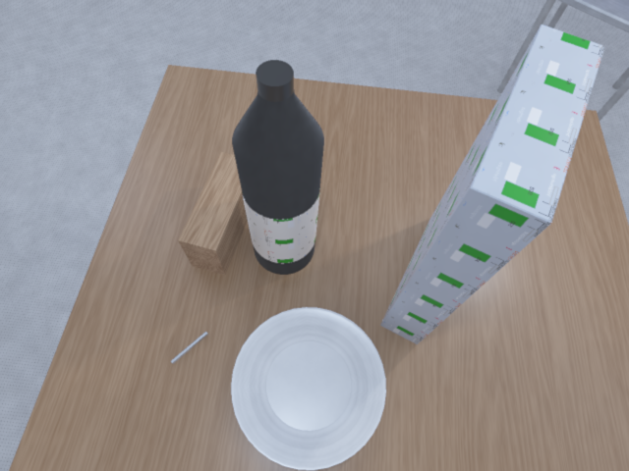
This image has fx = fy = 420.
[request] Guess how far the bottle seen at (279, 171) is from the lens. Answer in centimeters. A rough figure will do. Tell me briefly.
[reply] Depth: 37 cm.
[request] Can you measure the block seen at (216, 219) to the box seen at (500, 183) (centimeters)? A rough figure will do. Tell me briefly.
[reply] Around 36 cm, point to point.
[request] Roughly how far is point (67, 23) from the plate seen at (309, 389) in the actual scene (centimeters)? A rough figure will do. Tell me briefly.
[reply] About 216 cm.
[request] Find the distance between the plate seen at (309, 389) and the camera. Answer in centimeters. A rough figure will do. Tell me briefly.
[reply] Looks like 51 cm.
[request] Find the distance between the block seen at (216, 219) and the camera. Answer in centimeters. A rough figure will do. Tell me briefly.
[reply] Approximately 53 cm.
